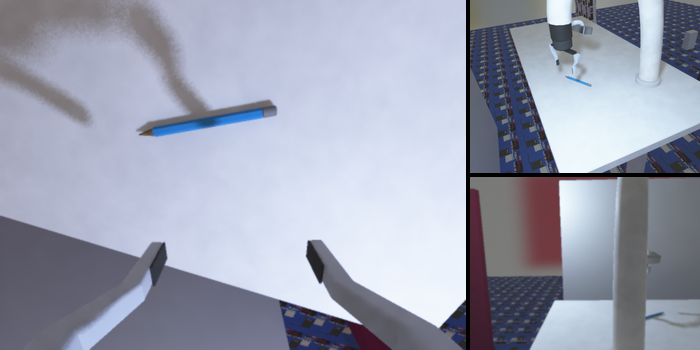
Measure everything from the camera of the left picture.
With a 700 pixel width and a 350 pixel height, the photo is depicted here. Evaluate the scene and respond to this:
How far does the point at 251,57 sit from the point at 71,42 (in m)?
0.152

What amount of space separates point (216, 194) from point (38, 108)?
0.183m

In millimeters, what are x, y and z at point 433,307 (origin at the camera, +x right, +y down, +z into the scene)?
(245, 161, 246)

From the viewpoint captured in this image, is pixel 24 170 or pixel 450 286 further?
pixel 450 286

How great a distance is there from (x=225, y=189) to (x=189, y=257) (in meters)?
0.094

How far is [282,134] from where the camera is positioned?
0.188 metres

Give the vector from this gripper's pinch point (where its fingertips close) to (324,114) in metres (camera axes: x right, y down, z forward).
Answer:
(0.081, -0.097, 0.065)

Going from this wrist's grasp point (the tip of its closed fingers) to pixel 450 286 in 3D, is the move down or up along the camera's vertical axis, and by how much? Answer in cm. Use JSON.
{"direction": "down", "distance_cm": 8.8}

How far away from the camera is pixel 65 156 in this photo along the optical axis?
19.9cm

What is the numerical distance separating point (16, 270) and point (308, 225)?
692mm

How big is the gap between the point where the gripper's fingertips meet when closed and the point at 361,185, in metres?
0.156

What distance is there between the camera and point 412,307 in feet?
0.810

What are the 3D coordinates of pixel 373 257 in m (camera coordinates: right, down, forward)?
(0.158, 0.093, 0.226)

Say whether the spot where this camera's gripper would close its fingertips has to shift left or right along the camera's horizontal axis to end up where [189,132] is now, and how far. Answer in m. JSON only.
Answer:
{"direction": "left", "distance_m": 0.043}

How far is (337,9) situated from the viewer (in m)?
0.158

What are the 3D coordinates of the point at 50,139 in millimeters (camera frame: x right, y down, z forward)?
(-176, -35, 194)

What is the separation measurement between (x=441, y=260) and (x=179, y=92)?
1.090 ft

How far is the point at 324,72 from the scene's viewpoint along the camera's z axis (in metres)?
0.171

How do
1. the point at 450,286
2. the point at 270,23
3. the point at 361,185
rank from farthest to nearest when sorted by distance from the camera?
the point at 450,286 → the point at 361,185 → the point at 270,23

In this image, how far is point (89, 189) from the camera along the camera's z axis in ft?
0.686

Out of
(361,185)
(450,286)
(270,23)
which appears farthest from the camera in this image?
(450,286)

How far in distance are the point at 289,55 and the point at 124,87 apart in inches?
5.76

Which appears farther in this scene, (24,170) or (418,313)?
(418,313)

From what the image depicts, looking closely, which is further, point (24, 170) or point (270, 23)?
point (24, 170)

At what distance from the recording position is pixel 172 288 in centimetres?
58.9

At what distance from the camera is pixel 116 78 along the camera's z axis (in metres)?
0.176

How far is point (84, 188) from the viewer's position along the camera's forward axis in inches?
8.22
